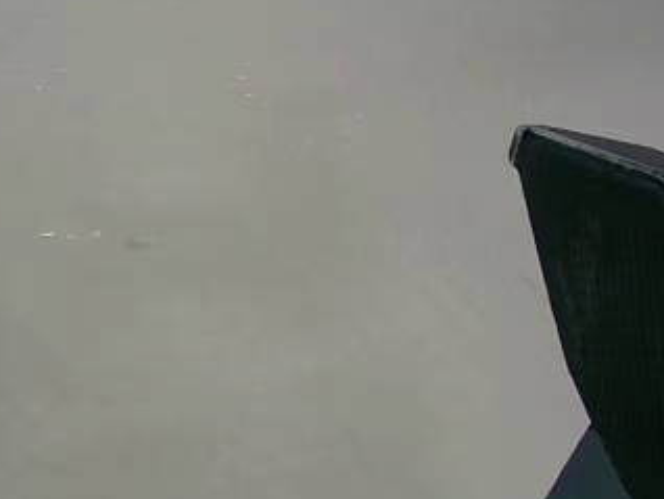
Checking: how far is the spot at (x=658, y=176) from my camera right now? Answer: It's about 7.9 centimeters away.
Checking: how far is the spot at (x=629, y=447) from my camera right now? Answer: It's about 8.0 centimeters away.
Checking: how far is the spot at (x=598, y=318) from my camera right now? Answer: It's about 8.5 centimeters away.
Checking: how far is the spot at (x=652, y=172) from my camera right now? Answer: It's about 8.0 centimeters away.
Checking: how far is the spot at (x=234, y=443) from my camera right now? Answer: It's about 14.2 centimeters away.
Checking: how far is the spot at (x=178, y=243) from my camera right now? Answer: It's about 15.2 centimeters away.
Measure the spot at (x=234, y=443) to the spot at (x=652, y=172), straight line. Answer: About 8.7 centimeters.
